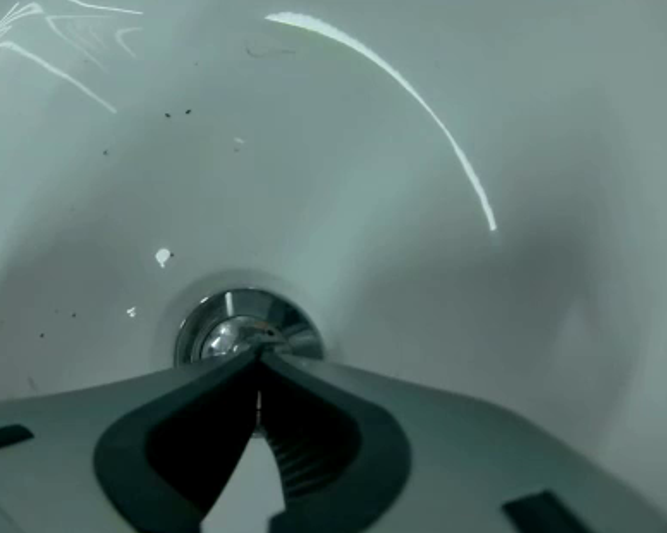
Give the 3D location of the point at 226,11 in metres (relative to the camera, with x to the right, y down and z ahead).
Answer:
(-0.055, -0.157, 0.102)

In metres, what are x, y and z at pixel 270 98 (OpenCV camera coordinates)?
(-0.029, -0.087, 0.115)

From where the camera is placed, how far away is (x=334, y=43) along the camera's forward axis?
117 mm

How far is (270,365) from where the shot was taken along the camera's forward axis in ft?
0.331

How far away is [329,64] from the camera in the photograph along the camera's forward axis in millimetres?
118

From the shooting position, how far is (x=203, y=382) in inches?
3.03

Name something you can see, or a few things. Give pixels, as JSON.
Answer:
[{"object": "white bathtub floor", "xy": [394, 179]}, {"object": "round chrome drain stopper", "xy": [234, 332]}]

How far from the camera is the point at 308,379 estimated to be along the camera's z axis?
0.089 m

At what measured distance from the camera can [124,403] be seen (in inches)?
2.07

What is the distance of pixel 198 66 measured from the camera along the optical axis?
0.109 metres

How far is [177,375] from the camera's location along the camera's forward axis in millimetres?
77
